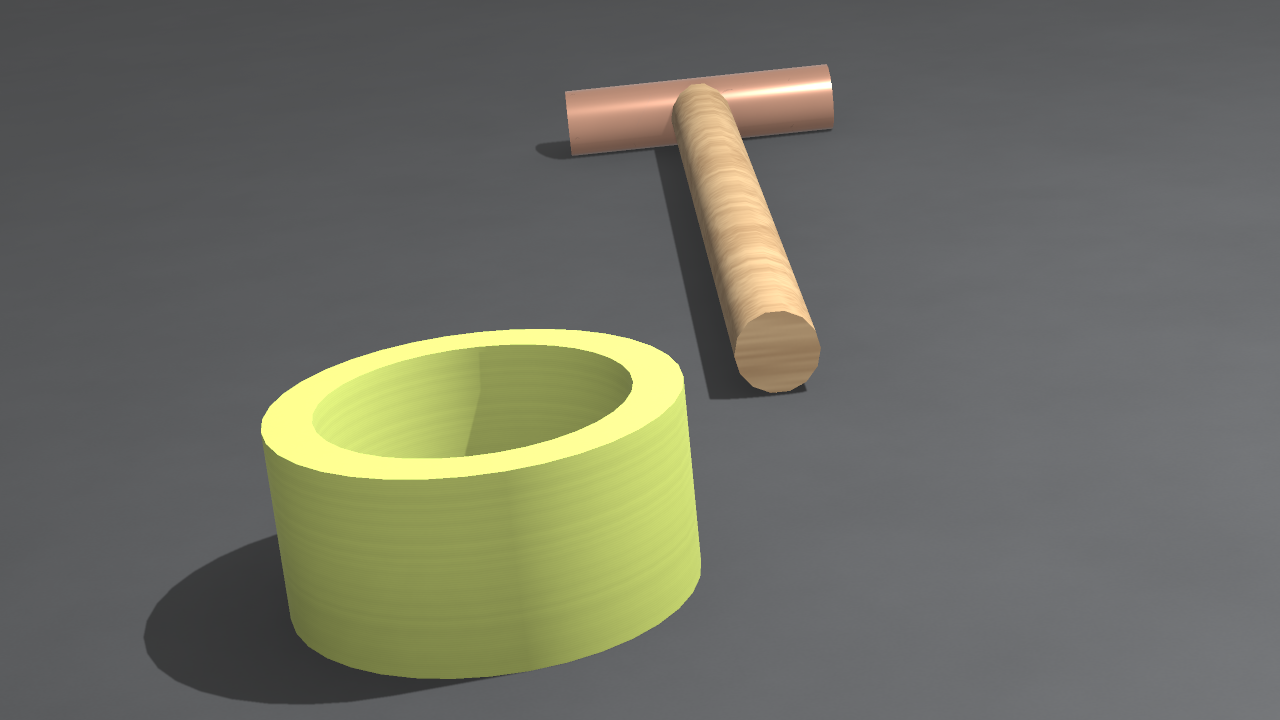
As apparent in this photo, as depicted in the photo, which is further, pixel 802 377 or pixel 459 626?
pixel 802 377

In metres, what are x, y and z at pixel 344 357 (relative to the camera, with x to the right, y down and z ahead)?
(-0.095, -0.001, 0.729)

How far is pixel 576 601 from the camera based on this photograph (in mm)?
505

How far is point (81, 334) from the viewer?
0.781 metres

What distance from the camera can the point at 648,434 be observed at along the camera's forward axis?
0.510 metres

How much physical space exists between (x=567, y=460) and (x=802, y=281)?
0.277 m

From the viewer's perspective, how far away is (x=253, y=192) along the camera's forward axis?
3.111 ft

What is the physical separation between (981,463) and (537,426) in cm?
11.7

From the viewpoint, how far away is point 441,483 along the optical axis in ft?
1.609

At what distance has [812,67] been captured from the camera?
0.950m

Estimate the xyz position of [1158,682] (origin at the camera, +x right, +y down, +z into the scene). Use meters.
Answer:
(0.108, 0.067, 0.473)

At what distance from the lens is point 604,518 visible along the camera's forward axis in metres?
0.504

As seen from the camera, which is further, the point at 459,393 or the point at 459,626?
the point at 459,393

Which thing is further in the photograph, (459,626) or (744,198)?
(744,198)

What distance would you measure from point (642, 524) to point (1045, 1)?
0.726m

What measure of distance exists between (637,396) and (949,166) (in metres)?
0.383

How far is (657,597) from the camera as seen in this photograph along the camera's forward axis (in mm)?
521

